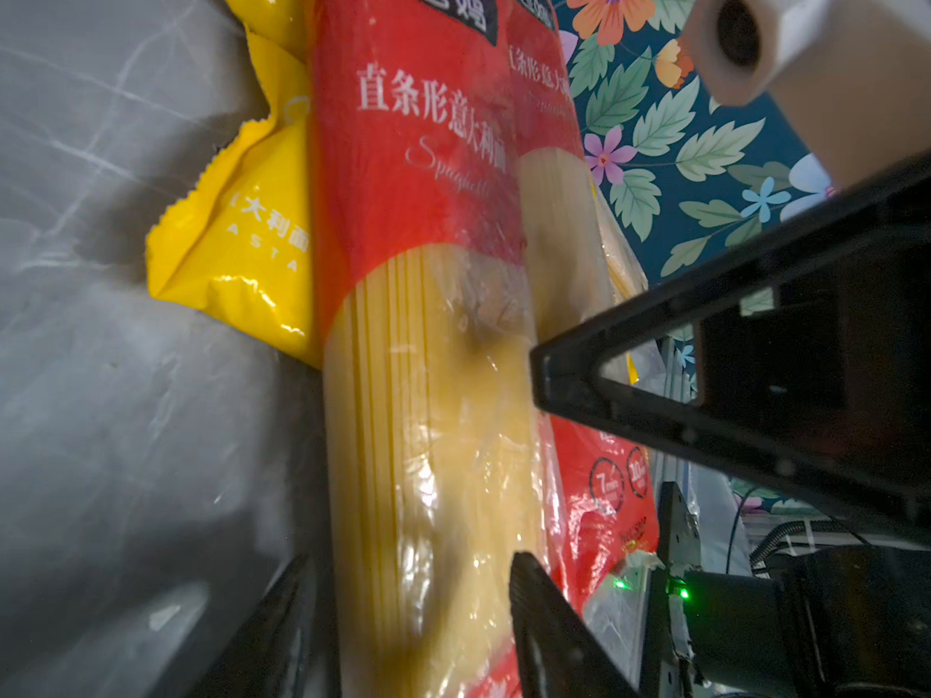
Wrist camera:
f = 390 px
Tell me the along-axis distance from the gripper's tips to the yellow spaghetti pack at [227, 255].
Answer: ~0.034m
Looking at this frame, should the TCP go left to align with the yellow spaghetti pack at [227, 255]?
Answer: yes
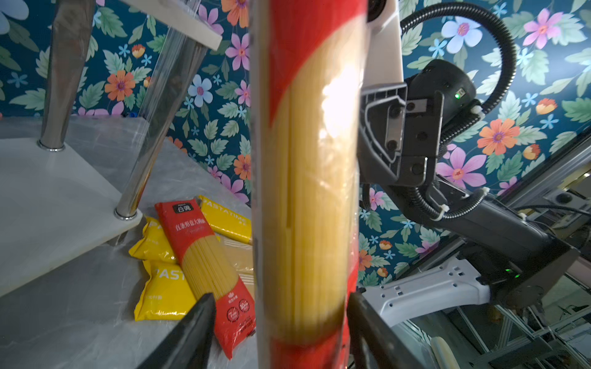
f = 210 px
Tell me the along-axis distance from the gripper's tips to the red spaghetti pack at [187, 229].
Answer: ~0.267m
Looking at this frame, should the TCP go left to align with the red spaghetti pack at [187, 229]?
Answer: yes
